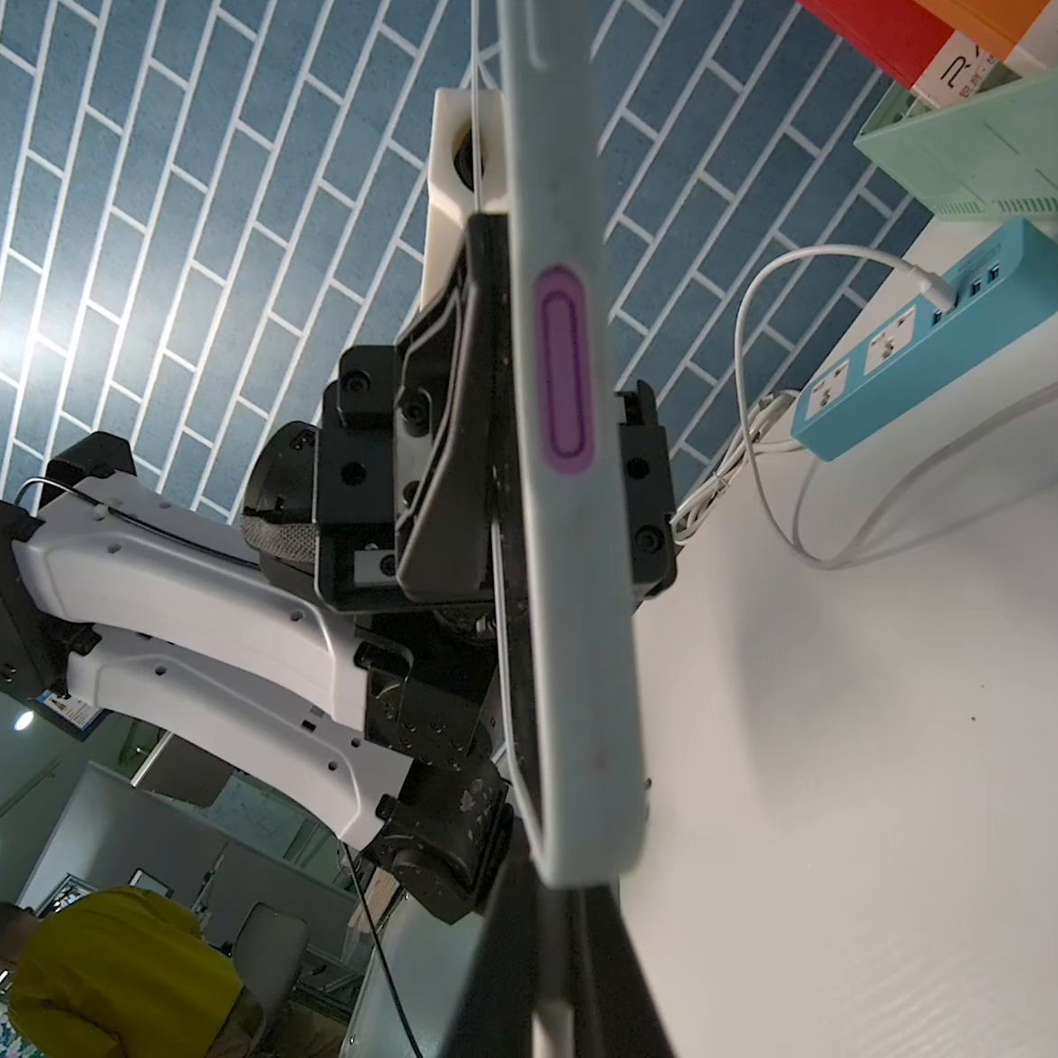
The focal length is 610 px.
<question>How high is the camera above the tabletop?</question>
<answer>19.6 cm</answer>
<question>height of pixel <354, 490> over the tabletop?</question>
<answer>22.2 cm</answer>
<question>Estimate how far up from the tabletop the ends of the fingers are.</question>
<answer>15.7 cm</answer>
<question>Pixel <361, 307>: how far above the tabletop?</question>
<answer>36.9 cm</answer>
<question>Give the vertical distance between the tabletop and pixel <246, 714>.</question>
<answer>24.1 cm</answer>
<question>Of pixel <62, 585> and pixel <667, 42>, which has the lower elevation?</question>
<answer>pixel <667, 42></answer>
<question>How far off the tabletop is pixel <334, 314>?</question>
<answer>38.9 cm</answer>
